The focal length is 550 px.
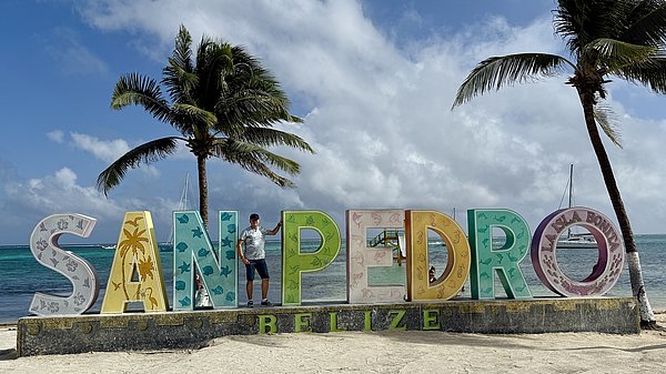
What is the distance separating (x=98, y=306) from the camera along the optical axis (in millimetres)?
23266

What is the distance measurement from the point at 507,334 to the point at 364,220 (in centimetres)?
337

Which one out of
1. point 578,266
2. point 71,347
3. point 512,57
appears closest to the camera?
point 71,347

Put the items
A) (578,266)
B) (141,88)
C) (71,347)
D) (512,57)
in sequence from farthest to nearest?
(578,266) > (141,88) > (512,57) > (71,347)

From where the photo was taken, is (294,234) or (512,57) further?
(512,57)

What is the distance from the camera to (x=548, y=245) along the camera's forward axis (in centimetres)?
1034

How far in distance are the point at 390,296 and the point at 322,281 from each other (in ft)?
85.2

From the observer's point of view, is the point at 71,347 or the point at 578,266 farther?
the point at 578,266

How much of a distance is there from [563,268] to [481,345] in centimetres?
4314

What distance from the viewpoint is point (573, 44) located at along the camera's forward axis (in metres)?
12.4

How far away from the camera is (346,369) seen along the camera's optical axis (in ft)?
25.2

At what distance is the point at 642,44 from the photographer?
12016 mm

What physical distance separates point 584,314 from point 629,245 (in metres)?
2.84

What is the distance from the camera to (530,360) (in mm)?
8125

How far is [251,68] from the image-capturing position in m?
15.6

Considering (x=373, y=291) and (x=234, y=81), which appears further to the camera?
(x=234, y=81)

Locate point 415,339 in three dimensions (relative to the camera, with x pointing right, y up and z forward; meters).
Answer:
(1.41, -2.60, 9.41)

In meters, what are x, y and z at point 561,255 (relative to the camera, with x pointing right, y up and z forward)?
(27.31, -8.24, 66.00)

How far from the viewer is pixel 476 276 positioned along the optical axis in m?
10.4

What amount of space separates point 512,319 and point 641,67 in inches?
256

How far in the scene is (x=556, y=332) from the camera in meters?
10.2

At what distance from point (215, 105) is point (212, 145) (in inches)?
52.2

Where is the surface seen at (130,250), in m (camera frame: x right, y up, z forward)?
(-3.53, -1.10, 9.59)
